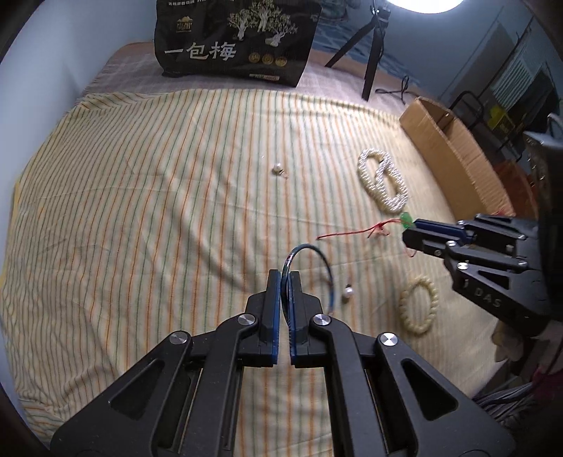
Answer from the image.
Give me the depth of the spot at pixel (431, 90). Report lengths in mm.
1474 millimetres from the camera.
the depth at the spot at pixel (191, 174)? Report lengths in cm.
18.9 centimetres from the camera.
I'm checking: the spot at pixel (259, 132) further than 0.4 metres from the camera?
no
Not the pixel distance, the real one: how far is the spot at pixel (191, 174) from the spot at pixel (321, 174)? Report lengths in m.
~0.132 metres
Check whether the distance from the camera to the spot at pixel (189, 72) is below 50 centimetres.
yes
